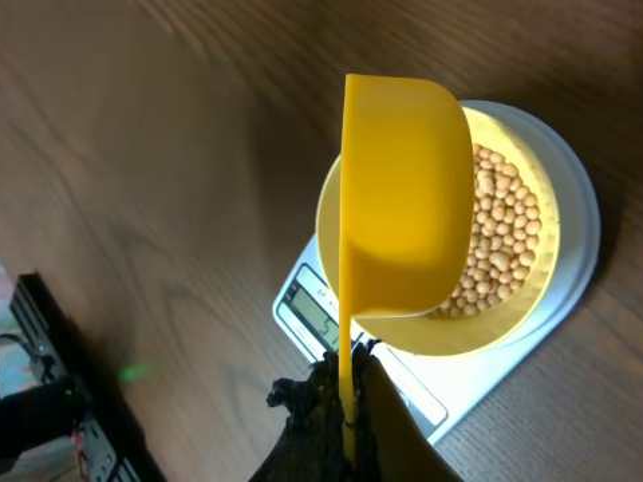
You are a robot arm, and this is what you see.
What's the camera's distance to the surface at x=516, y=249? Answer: Looking through the camera, the surface at x=516, y=249 is about 0.213 metres away.
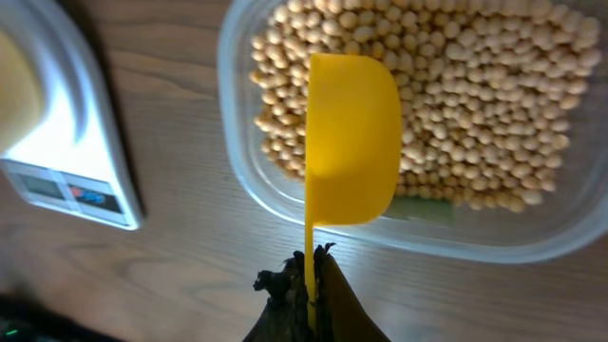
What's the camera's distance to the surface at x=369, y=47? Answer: Looking through the camera, the surface at x=369, y=47 is about 0.131 metres away.
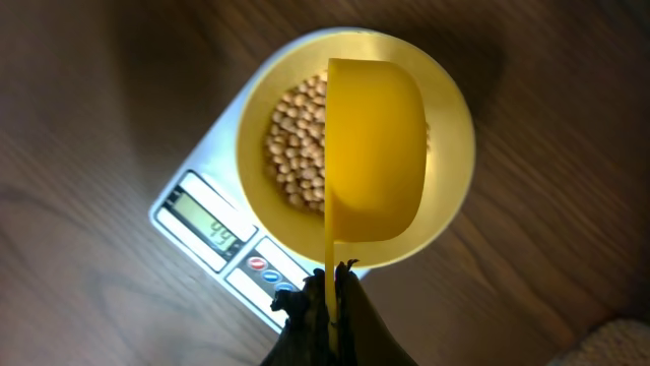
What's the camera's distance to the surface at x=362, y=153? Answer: Looking through the camera, the surface at x=362, y=153 is about 0.090 metres away.
